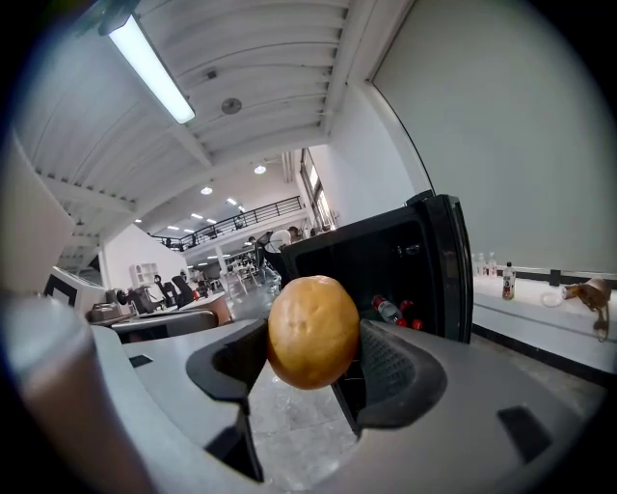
Query: Quick one: depth of the orange-yellow fruit located at (312, 331)?
A: 0.04 m
B: 0.08 m
Result: B: 0.08 m
Query: Can you measure the orange-yellow fruit located at (312, 331) to the spot at pixel (400, 149)?
A: 0.45 m
B: 0.86 m
C: 0.24 m
D: 1.65 m
Result: D: 1.65 m
Query: how far the spot at pixel (388, 207) from the spot at pixel (417, 183)
A: 0.34 m
B: 0.49 m
Result: B: 0.49 m
Query: Let me know the depth of the spot at pixel (417, 183).
A: 0.62 m
B: 3.36 m
C: 1.92 m
D: 1.09 m
Result: D: 1.09 m
Query: So is the spot at pixel (180, 280) further from the camera than 1 m, would you say?
A: No
B: Yes
Result: B: Yes
Query: Tell me how far into the scene the spot at pixel (429, 201) sits, measured from the camera.
A: 0.46 m
B: 0.23 m
C: 0.92 m
Result: B: 0.23 m
